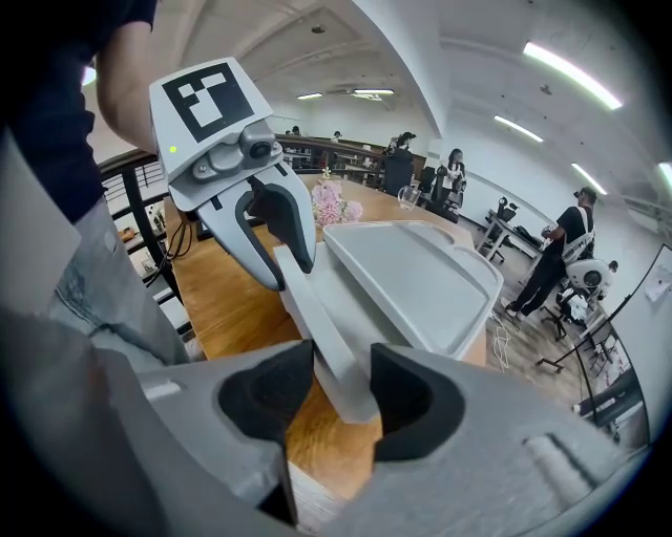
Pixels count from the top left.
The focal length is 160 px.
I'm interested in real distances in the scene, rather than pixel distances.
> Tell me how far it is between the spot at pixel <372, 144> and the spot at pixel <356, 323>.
588.7cm
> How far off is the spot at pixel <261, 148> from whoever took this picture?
10.0cm
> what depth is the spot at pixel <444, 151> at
356.7cm
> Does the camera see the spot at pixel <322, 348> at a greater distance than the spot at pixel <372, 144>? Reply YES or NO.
NO
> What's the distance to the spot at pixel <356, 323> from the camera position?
17.8cm
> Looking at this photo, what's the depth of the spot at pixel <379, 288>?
12.5cm
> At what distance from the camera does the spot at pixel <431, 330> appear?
10.8cm
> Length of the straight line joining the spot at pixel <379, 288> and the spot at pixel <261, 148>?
14.6cm
